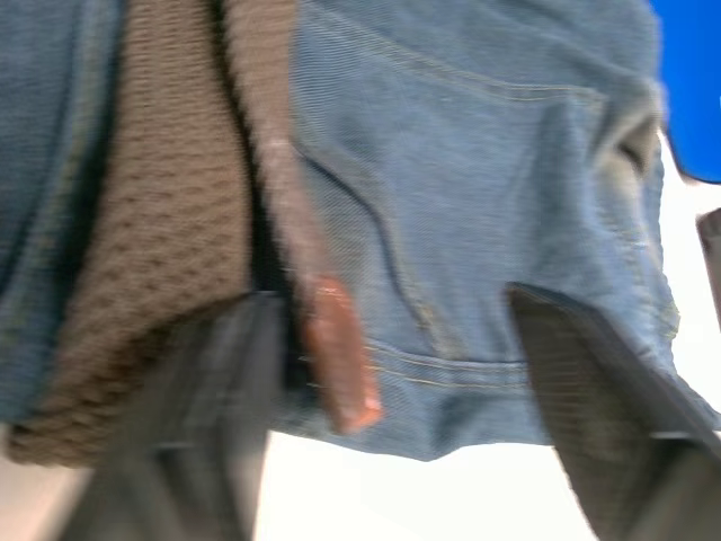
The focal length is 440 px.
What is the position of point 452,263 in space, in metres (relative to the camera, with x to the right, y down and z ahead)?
(0.038, -0.002, 0.183)

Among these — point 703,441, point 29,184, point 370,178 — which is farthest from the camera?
point 370,178

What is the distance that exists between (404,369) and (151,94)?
0.11 m

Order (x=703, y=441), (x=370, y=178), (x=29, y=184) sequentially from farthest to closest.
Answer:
(x=370, y=178) > (x=29, y=184) > (x=703, y=441)

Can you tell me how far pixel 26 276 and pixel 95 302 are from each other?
30 millimetres

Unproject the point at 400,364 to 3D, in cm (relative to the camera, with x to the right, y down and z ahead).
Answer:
(1.4, 3.4, 15.7)

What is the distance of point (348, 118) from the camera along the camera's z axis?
166 millimetres

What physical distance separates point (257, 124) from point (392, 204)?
7.1 cm

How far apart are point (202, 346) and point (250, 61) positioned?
0.08 m

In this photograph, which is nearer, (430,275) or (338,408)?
(338,408)

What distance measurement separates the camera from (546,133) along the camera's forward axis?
0.792ft

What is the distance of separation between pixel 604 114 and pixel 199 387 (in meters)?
0.28

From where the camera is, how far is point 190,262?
0.278 feet

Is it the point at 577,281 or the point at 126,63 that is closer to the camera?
the point at 126,63

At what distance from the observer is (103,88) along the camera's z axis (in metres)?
0.11

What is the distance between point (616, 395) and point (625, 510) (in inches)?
0.67

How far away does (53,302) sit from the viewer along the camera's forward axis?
9.2 centimetres

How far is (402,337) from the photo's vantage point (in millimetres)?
160

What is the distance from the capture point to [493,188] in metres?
0.21

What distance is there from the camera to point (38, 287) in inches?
3.60

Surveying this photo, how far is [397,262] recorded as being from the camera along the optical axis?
16.5cm

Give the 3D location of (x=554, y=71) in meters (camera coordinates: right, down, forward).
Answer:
(0.111, -0.112, 0.251)

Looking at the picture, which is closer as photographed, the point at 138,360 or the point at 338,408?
the point at 138,360
